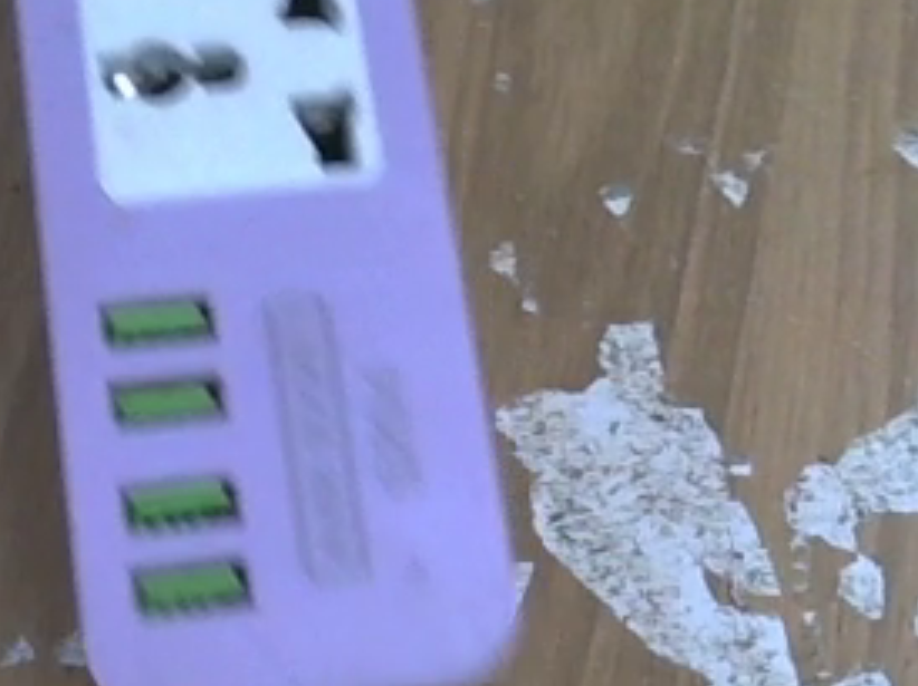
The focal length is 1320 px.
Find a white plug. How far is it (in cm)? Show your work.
Pixel: (226, 48)
Opposite edges: (89, 82), (365, 54)
Apparent span = √((365 − 89)² + (82 − 54)²) = 277 px
Physical span ≈ 3.4 cm
Depth = focal length × physical span ÷ apparent span = 1320 × 3.4 ÷ 277 = 16.2 cm
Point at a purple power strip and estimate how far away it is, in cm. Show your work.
Pixel: (283, 500)
Opposite edges: (42, 212), (441, 164)
Apparent span = √((441 − 42)² + (212 − 164)²) = 402 px
Physical span ≈ 4.8 cm
Depth = focal length × physical span ÷ apparent span = 1320 × 4.8 ÷ 402 = 15.8 cm
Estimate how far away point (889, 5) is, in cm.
18.5
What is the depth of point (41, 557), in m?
0.189
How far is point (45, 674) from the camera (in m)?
0.185
